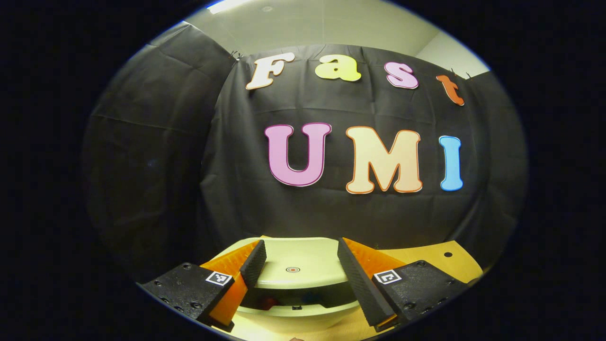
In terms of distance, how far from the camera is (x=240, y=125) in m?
0.698

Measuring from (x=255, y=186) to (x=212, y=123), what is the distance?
475 millimetres

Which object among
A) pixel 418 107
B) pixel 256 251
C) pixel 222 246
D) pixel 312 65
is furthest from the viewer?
pixel 222 246

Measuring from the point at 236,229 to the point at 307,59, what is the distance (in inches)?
46.17

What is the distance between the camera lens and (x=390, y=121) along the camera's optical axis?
0.522 metres

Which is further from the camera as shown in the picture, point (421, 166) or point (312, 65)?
point (312, 65)

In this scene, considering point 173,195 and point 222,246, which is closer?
point 173,195

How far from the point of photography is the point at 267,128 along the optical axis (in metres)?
0.656

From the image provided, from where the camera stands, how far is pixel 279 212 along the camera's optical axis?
0.700 m

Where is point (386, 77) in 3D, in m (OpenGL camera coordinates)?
(0.414, 0.538, -0.511)

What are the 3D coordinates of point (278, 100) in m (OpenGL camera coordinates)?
(-0.112, 0.391, -0.632)

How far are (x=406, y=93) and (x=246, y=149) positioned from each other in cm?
85.8

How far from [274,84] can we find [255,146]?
375 mm

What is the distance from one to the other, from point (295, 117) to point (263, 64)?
1.617 feet

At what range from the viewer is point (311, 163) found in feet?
1.978

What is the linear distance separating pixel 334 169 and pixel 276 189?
0.281 metres

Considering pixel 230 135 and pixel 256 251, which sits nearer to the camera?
pixel 256 251

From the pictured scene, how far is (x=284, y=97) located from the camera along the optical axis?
2.047 ft

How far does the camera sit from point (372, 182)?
540 millimetres

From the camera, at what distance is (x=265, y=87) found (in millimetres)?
646

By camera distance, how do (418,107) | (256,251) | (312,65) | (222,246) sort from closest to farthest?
1. (256,251)
2. (418,107)
3. (312,65)
4. (222,246)

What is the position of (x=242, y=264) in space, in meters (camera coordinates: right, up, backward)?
(-0.046, -0.080, -0.091)

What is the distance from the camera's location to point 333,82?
57.2cm
